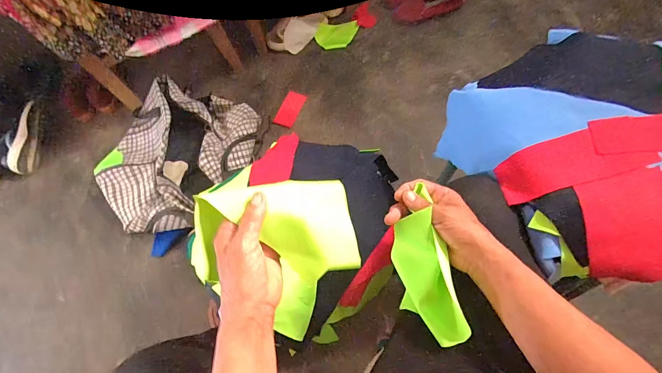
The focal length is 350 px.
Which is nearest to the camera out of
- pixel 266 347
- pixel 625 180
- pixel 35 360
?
pixel 266 347

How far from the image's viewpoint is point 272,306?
1.104ft

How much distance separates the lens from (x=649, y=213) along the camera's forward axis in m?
0.391

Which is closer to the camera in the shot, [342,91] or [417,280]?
[417,280]

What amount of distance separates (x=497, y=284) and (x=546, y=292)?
0.148 feet

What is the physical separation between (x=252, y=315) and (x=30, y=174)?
1174 millimetres

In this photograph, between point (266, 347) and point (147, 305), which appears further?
point (147, 305)

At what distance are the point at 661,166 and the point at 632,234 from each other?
0.284ft

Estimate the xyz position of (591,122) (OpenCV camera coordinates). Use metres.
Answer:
(0.327, -0.080, 0.434)

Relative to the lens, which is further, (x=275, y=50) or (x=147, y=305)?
(x=275, y=50)

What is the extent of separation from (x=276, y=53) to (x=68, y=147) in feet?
2.422

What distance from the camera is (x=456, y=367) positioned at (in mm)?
391

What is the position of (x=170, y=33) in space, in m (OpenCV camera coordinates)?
(-0.425, -0.407, 0.915)

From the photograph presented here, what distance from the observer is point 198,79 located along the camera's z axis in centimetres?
109.5

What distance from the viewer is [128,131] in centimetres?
107.1

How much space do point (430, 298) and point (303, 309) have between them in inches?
8.65

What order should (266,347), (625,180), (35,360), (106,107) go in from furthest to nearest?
(106,107) → (35,360) → (625,180) → (266,347)

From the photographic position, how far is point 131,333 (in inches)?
35.26

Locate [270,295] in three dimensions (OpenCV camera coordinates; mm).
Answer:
(-59, 106, 335)

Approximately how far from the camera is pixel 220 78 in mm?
1114

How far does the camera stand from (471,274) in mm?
392

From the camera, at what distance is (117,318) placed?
2.981 ft

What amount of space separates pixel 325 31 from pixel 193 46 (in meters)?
0.441
